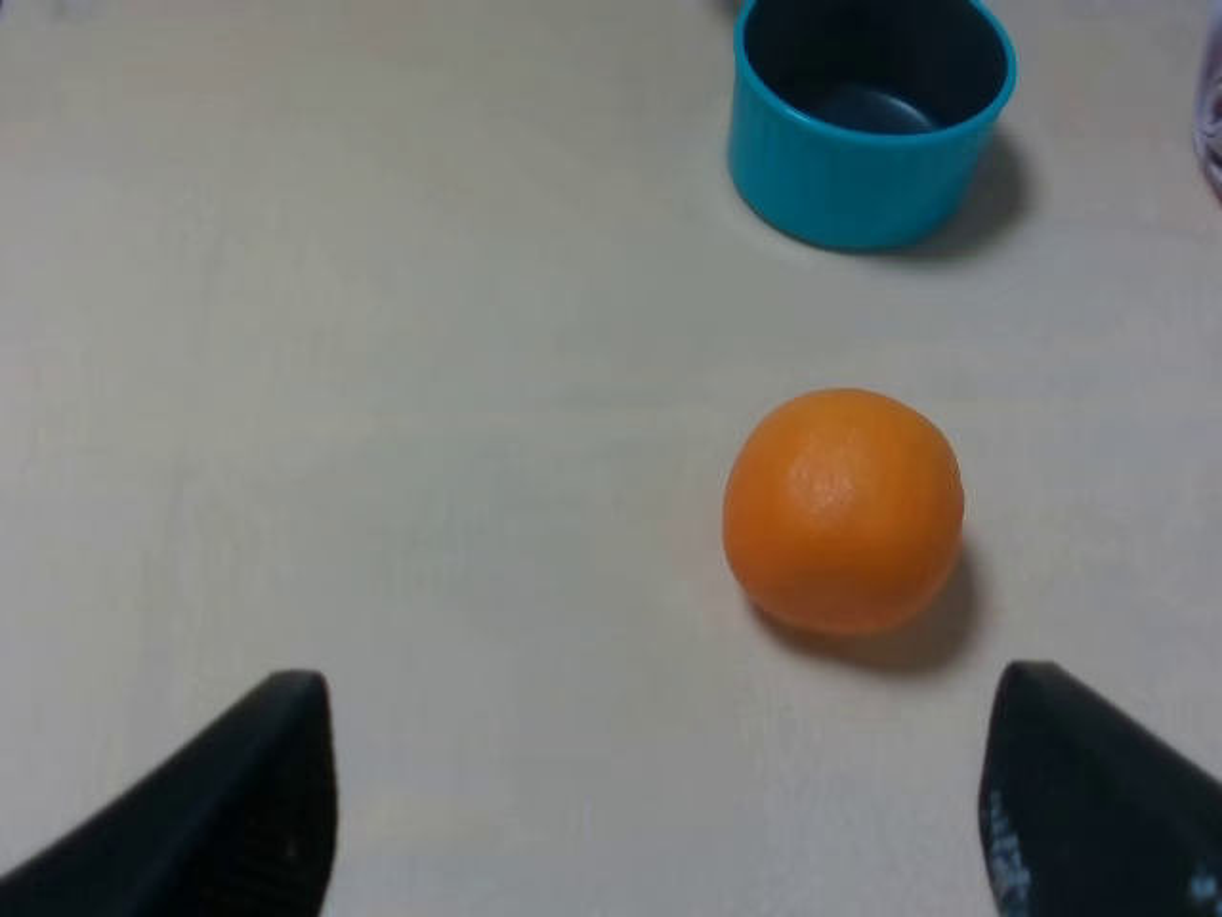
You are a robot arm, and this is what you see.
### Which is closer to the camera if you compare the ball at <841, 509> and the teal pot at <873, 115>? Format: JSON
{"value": "ball"}

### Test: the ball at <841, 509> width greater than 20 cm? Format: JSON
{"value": false}

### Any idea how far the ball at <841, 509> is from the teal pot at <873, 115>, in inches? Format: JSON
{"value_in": 9.1}

